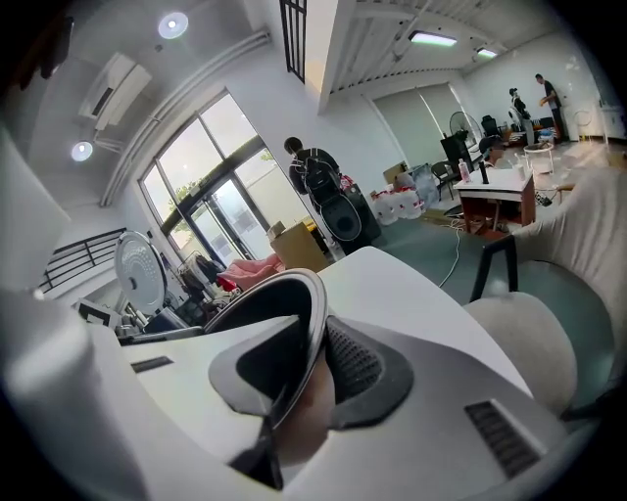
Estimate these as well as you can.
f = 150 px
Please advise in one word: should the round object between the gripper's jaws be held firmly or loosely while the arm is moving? Firmly
how far is it the table at [411, 295] to the surface at [339, 276]
In meters, please. Answer in a sentence. The direct distance between the table at [411, 295] and the surface at [339, 276] works out to 0.21 meters.
Need the closer of the surface at [251, 228] and the table at [411, 295] to the camera. Answer in a sentence. When the surface at [251, 228] and the table at [411, 295] are compared by distance to the camera, the closer is the table at [411, 295].
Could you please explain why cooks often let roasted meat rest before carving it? Resting helps the meat keep more of its juices when it is cut.
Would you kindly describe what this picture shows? A tilted wide-angle view from a gripper holding a dark round object over a white surface, in a bright room with large windows, tables, chairs and a few people in the background.
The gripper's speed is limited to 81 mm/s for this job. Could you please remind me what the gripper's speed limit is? 81 mm/s
Determine the additional camera distance of the surface at [381, 151] over the surface at [361, 303]. In meters, please. Answer in a sentence. From the viewpoint, the surface at [381, 151] is farther than the surface at [361, 303] by approximately 2.26 meters.
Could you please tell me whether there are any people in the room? Yes, there are.
which one is more distant the surface at [261, 249] or the surface at [270, 126]
Answer in a sentence. From the camera's viewpoint, the farther of the surface at [261, 249] and the surface at [270, 126] is the surface at [261, 249].
